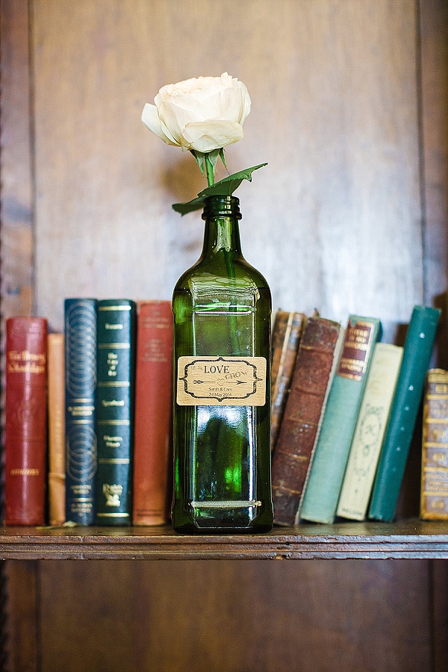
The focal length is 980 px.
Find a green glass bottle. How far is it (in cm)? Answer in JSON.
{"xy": [222, 384], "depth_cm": 79.2}
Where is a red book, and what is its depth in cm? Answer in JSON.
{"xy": [153, 414], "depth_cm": 87.1}
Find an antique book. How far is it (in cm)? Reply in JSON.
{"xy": [115, 408], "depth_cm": 87.4}
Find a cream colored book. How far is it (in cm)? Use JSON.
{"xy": [56, 429], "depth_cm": 89.5}
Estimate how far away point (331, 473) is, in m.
0.865
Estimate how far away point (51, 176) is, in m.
1.018
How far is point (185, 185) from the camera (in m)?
1.010
